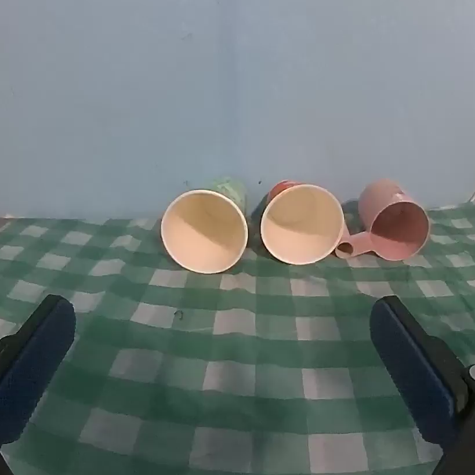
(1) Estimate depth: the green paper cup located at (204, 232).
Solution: 39.6cm
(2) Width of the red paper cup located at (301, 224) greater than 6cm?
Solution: Yes
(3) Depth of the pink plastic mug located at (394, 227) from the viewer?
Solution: 39.8cm
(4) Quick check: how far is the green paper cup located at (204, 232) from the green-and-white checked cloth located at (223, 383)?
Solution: 19.6cm
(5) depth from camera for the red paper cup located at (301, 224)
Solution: 42.0cm
